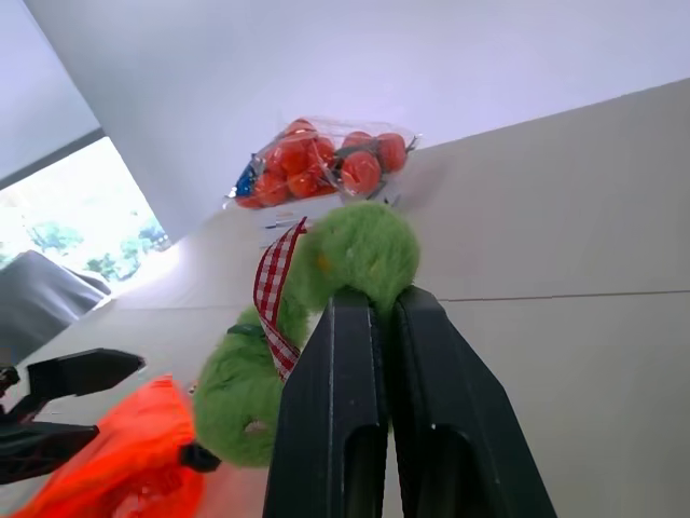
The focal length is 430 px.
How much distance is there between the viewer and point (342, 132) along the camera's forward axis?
0.531 meters

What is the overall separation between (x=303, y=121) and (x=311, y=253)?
19.19 inches

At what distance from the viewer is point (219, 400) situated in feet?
0.328

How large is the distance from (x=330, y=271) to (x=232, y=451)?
0.156 feet

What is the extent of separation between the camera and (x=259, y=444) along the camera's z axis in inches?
3.83

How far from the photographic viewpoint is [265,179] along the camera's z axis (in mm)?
540

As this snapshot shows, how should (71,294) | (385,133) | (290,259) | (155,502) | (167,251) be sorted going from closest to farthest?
(290,259)
(155,502)
(385,133)
(167,251)
(71,294)

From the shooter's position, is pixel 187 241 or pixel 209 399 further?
pixel 187 241

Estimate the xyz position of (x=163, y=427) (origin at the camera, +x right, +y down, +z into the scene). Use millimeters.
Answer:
(-117, 113, 283)

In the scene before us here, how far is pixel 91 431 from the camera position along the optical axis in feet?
0.889

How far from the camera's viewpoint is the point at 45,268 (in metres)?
1.187

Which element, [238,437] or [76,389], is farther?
[76,389]

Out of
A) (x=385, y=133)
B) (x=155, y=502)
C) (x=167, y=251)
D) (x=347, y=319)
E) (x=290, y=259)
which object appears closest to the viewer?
(x=347, y=319)

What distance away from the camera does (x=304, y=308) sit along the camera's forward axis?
0.107 meters

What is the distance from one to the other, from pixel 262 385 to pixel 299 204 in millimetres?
443

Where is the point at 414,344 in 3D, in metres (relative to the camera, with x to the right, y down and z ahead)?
(0.012, 0.014, 0.070)

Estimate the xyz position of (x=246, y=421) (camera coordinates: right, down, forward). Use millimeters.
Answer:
(-21, 37, 98)

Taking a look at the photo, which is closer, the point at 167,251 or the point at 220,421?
the point at 220,421

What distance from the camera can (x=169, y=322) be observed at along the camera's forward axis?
52.6 cm

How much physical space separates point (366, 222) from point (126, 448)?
25.1cm

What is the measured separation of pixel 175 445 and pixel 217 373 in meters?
0.196

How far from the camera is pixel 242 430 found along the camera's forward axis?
9.8cm
